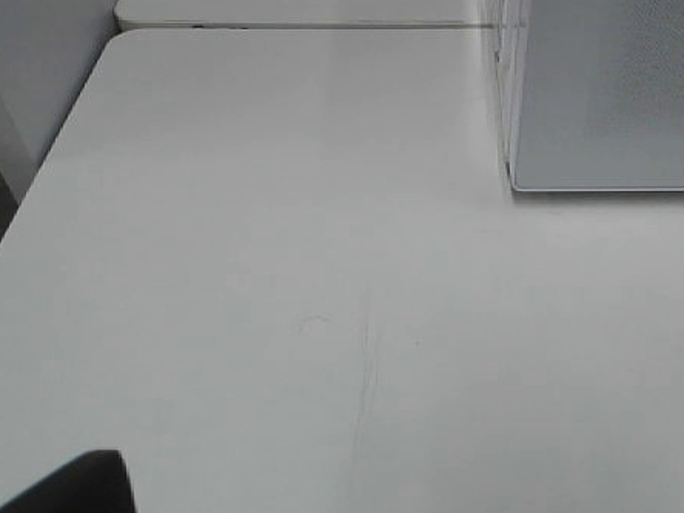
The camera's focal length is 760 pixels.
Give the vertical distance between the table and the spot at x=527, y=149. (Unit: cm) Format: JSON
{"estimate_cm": 5.2}

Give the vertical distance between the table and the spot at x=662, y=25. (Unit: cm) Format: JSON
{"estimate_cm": 13.8}

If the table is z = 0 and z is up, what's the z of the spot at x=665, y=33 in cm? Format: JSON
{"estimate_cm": 13.4}

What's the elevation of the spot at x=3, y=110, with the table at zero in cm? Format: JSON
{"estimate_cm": 5.3}

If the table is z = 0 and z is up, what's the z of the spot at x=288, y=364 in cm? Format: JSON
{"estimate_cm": 0.0}

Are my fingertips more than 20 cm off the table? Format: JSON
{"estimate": true}

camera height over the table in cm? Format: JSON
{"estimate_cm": 36.3}

